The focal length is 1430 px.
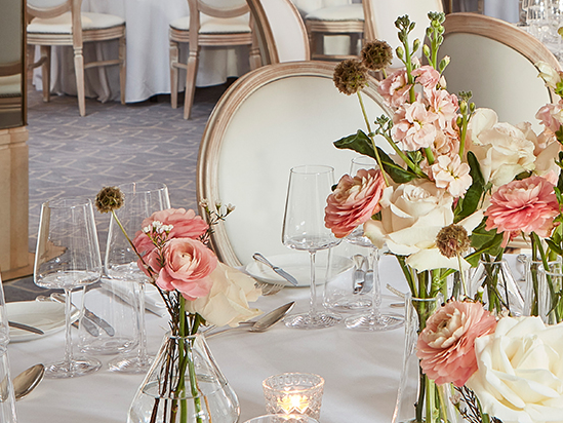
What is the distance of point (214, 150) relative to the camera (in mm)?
2596

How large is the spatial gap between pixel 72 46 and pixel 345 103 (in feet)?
18.7

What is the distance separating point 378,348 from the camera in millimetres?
1848

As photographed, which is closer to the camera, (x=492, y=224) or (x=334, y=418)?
(x=492, y=224)

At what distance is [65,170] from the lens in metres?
6.62

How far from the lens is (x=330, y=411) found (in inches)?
63.7

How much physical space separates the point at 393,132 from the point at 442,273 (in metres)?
0.20

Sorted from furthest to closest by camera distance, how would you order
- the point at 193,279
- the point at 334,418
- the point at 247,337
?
the point at 247,337, the point at 334,418, the point at 193,279

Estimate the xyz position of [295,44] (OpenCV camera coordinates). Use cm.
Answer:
(7, -73, 626)

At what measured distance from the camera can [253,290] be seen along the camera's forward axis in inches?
55.2

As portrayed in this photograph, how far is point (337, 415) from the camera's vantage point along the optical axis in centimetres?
160

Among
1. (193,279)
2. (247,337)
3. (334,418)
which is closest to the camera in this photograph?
(193,279)

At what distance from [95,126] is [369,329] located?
5997 millimetres

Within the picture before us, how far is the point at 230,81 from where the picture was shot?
29.0 ft

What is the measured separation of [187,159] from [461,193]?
5826 mm

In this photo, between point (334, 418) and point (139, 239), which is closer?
point (139, 239)

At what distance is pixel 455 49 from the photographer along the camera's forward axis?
12.3 ft

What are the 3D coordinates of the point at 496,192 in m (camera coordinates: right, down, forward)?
(0.17, -0.01, 1.10)

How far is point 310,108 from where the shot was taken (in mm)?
2712

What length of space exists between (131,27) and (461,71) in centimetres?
484

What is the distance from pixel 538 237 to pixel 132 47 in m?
7.21

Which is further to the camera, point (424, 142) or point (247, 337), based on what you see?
point (247, 337)

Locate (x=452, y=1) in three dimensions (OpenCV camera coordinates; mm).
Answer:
(1007, -1237, 8352)
